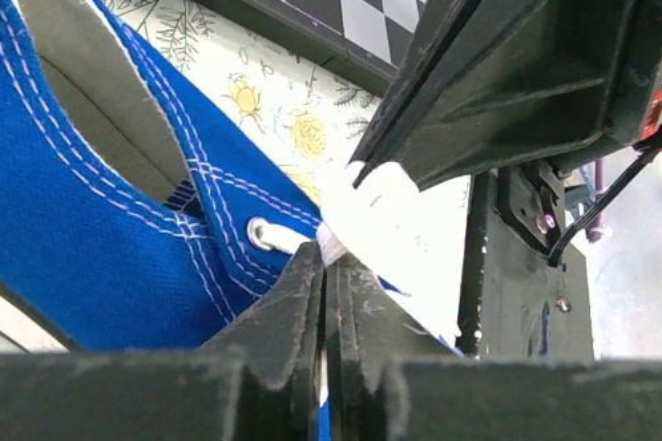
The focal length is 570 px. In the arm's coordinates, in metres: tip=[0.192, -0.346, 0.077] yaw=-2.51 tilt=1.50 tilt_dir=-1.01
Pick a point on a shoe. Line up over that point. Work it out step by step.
Shoe: pixel (25, 161)
Going straight down, the gripper lands at: (199, 324)
Error right in the picture ≈ -0.073 m
Error up in the picture ≈ 0.000 m
Picture right, in the arm's axes = (cos(yaw), sin(yaw)) = (cos(-2.51), sin(-2.51)) = (-0.807, -0.590)
Picture up, in the arm's axes = (-sin(yaw), cos(yaw)) = (0.590, -0.807)
Move = error right × picture right + error up × picture up = -0.073 × (-0.807, -0.590) + 0.000 × (0.590, -0.807) = (0.059, 0.043) m
Goal = tip + move = (0.192, -0.346) + (0.059, 0.043) = (0.251, -0.303) m
Length of the move = √(0.059² + 0.043²) = 0.073 m
Lined up already (within 0.02 m)? 0.073 ≥ 0.02, so no
